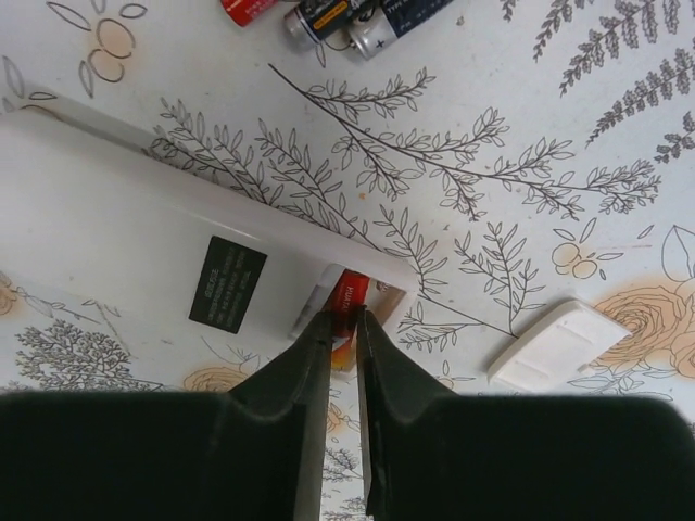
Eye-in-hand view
Operator: How far away does the point at 336,104 sit from the point where this was shot?
Robot: about 118 mm
Operator: Which is the far one, the point at 522,377 or the point at 356,225?
Robot: the point at 522,377
Operator: What's farther from the viewpoint: the point at 185,229 or the point at 129,399?
Robot: the point at 185,229
Operator: From this vantage point, how far off is the point at 20,29?
Robot: about 110 mm
